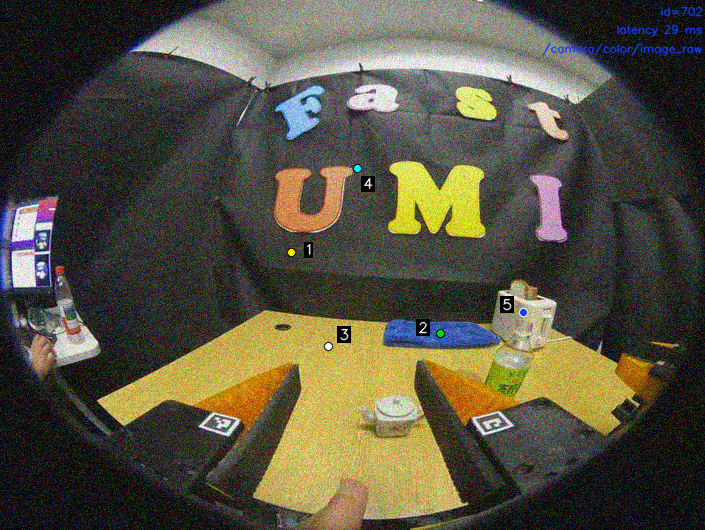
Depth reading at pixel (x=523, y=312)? 468 mm.
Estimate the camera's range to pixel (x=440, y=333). 592 mm.
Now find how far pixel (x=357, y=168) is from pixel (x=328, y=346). 661 mm.
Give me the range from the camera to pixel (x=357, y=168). 770 mm.
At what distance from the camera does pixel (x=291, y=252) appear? 784 mm.
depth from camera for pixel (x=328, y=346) 562 mm.
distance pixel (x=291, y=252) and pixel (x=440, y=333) 559 mm.
